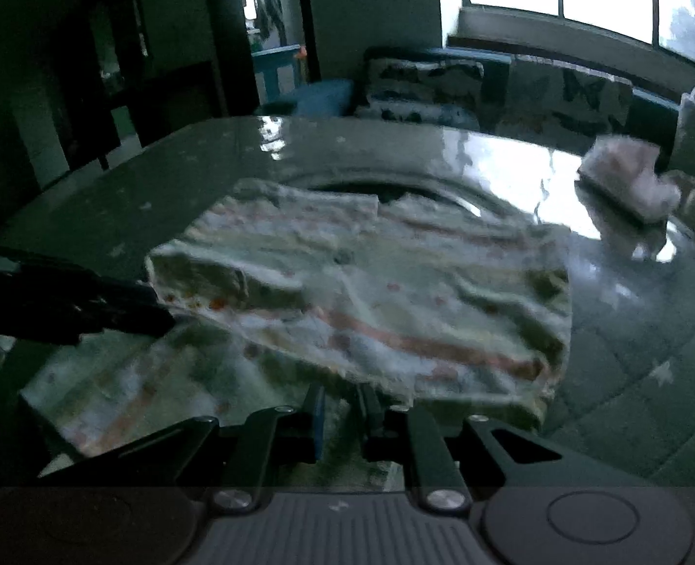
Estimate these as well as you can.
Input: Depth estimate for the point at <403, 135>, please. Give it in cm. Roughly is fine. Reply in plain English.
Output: Roughly 50 cm.
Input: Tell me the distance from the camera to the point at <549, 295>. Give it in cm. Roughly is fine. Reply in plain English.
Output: Somewhere near 22 cm.
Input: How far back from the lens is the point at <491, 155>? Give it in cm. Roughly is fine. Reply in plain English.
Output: Roughly 43 cm.
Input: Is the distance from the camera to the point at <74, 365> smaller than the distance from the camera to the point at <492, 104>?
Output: Yes
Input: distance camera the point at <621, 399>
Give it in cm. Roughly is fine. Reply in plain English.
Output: I'd say 16 cm.
